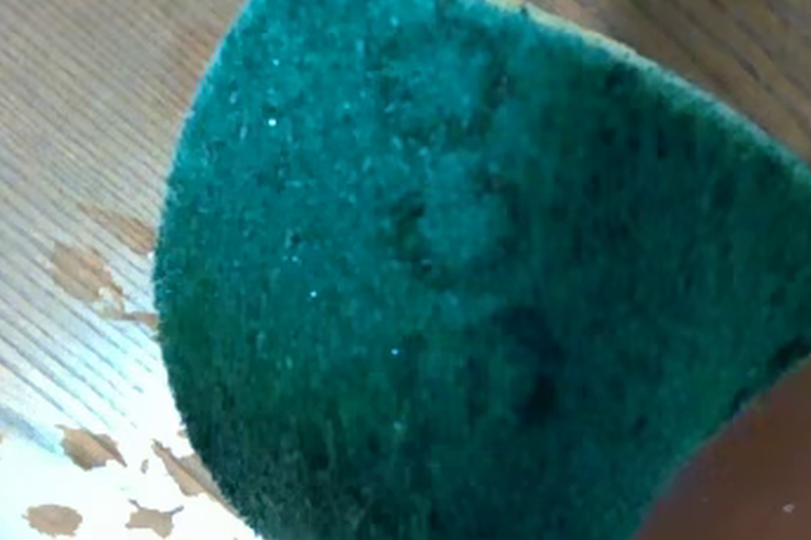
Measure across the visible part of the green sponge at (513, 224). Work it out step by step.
Physical span ≈ 5.5 cm
Edges: (234, 502), (666, 73)
Apparent span = √((666 - 234)² + (502 - 73)²) = 609 px
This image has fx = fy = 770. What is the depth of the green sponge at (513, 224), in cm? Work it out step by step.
Depth = focal length × physical span / apparent span = 770 × 5.5 / 609 = 7.0 cm
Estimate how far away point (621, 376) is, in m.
0.07
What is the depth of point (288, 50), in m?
0.07
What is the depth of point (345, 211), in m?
0.07
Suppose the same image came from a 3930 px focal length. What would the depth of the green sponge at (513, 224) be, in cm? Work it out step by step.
Depth = focal length × physical span / apparent span = 3930 × 5.5 / 609 = 35.5 cm
